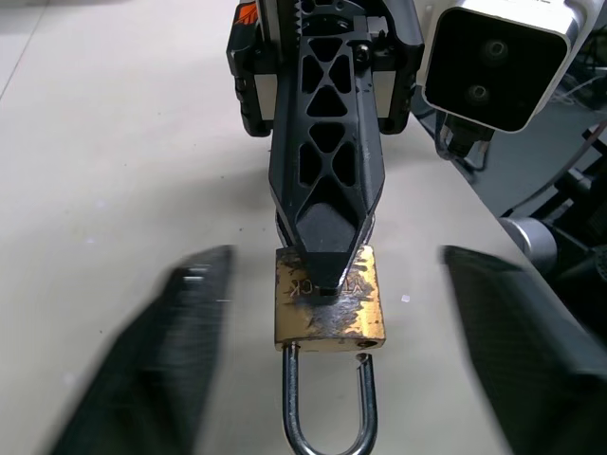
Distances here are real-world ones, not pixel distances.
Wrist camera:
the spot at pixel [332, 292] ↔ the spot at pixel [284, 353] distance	0.020 m.
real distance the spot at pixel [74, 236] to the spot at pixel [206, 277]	0.189 m.
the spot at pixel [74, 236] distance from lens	0.240 m.
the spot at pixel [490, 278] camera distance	0.077 m.
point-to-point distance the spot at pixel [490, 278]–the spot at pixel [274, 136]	0.063 m.
